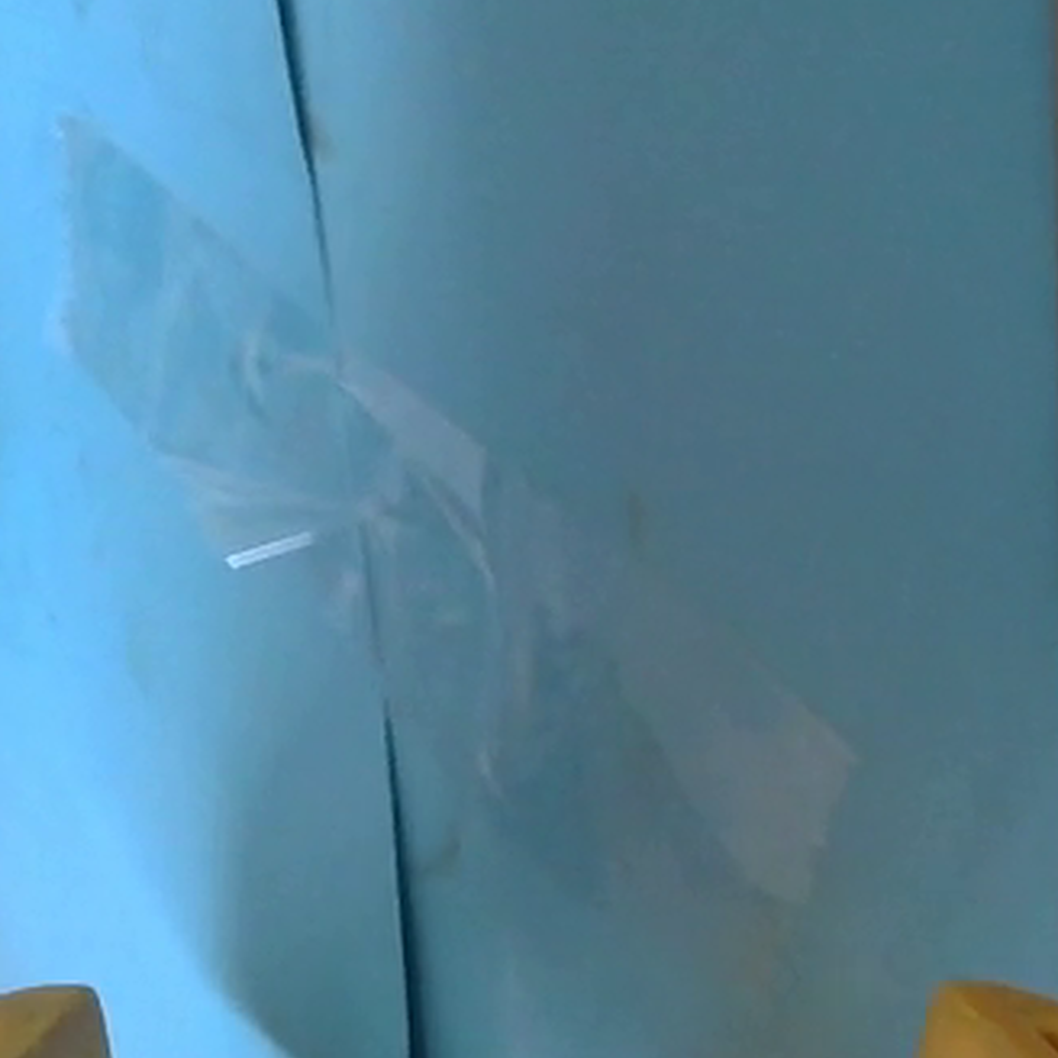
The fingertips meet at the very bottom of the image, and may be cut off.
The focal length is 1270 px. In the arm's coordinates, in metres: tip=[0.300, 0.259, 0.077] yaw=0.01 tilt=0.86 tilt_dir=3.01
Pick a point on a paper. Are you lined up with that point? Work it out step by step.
Paper: pixel (711, 208)
Where the gripper would land if lowered vertically: (514, 1044)
Error right in the picture ≈ 0.003 m
Error up in the picture ≈ 0.059 m
Picture right, in the arm's axes = (cos(yaw), sin(yaw)) = (cos(0.01), sin(0.01)) = (1.000, 0.010)
Picture up, in the arm's axes = (-sin(yaw), cos(yaw)) = (-0.010, 1.000)
Move = error right × picture right + error up × picture up = 0.003 × (1.000, 0.010) + 0.059 × (-0.010, 1.000) = (0.002, 0.059) m
New position = tip + move = (0.300, 0.259) + (0.002, 0.059) = (0.302, 0.318) m
Distance to move = √(0.002² + 0.059²) = 0.059 m
Lined up (within 0.02 m)? 0.059 ≥ 0.02, so no
